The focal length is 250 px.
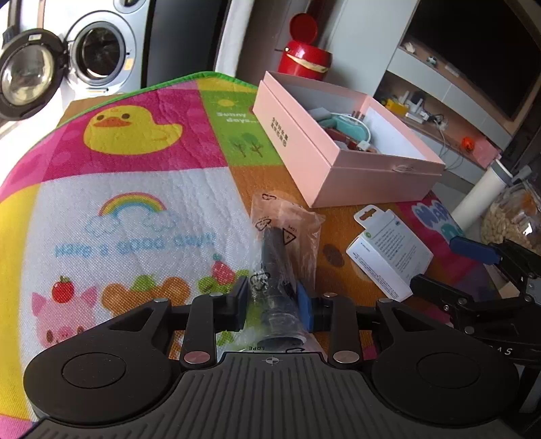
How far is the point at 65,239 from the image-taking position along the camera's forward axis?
0.143 metres

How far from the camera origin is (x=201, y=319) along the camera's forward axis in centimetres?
8.0

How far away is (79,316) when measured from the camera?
11.7 cm

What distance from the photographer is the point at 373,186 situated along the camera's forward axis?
0.251 m

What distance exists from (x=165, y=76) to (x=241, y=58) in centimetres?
44.0

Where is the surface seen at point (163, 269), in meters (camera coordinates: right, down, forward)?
(-0.074, 0.032, 0.160)

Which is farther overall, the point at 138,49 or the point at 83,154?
the point at 138,49

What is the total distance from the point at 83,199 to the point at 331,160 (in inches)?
8.46

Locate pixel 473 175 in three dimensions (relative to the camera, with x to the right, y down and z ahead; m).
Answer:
(2.142, -0.509, 2.009)

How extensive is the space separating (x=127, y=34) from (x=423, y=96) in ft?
7.527

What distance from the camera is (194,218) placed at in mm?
197

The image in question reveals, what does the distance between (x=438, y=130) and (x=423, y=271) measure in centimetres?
245.6

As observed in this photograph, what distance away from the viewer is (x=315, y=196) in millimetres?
231

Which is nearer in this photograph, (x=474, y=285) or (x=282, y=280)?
(x=282, y=280)

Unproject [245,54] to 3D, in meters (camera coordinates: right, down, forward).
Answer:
(-0.146, -0.938, 1.181)

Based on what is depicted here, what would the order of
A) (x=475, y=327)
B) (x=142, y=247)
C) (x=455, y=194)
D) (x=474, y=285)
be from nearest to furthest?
(x=475, y=327)
(x=142, y=247)
(x=474, y=285)
(x=455, y=194)

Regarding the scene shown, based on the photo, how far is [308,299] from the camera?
11.3cm

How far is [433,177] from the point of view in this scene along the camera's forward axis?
11.14 inches

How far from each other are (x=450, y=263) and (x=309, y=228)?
0.643 ft

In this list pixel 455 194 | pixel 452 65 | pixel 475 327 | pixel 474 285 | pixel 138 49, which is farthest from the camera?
pixel 452 65

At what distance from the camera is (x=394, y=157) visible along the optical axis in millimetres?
226

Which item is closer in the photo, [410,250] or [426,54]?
[410,250]

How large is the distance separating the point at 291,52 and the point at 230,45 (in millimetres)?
299
